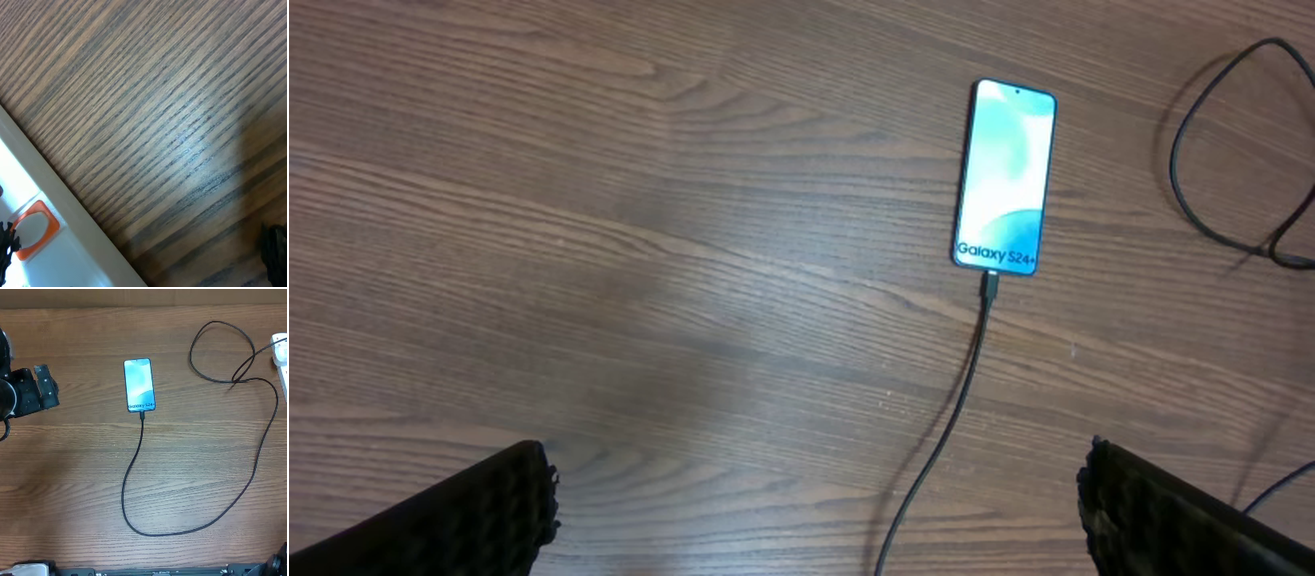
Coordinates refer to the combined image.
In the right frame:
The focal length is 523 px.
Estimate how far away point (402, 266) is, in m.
0.35
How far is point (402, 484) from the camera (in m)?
0.35
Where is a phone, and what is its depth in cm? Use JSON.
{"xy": [1005, 177], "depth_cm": 43.0}
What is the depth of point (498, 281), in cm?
36.4
